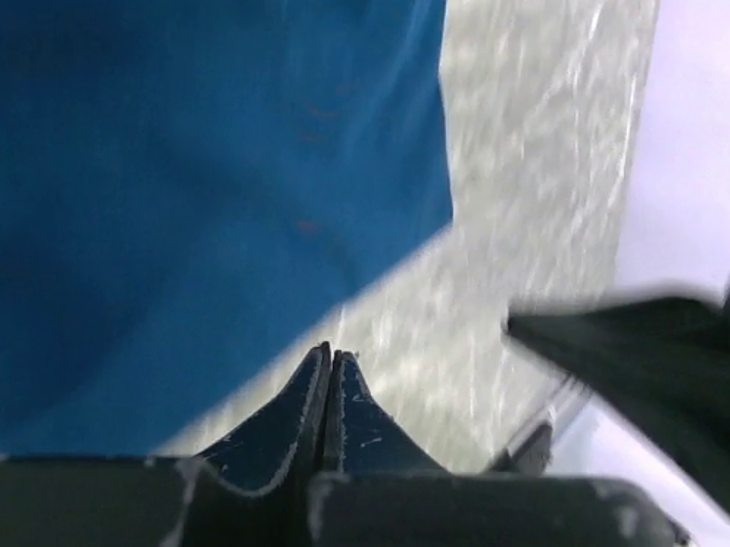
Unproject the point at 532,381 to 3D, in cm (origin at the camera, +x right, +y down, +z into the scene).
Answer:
(15.8, 10.2, 54.3)

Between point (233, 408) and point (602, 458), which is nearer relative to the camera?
point (233, 408)

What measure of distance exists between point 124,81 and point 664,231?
2.009ft

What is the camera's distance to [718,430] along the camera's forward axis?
18.9 cm

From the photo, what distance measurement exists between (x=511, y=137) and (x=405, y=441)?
33.2cm

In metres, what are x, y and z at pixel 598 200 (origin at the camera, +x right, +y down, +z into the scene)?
(0.222, -0.069, 0.552)

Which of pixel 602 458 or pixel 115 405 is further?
pixel 602 458

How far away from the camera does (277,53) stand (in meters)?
0.206

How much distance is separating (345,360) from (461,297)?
26.9cm

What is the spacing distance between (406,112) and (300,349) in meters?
0.124

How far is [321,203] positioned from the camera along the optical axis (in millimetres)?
249

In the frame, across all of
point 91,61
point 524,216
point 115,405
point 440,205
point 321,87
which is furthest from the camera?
point 524,216

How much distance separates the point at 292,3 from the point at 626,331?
17.0cm

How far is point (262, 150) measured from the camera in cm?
21.4

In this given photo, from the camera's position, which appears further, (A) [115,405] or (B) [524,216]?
(B) [524,216]

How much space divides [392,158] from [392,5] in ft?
0.224

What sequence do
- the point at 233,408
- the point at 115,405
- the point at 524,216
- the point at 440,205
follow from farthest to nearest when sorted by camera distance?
the point at 524,216, the point at 440,205, the point at 233,408, the point at 115,405

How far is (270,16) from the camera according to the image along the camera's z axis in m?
0.199

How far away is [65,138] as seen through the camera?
160mm

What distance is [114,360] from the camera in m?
0.187

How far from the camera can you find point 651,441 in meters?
0.206

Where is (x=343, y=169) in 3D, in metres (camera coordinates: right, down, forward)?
(-0.009, -0.045, 0.255)

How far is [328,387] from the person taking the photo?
0.113 metres
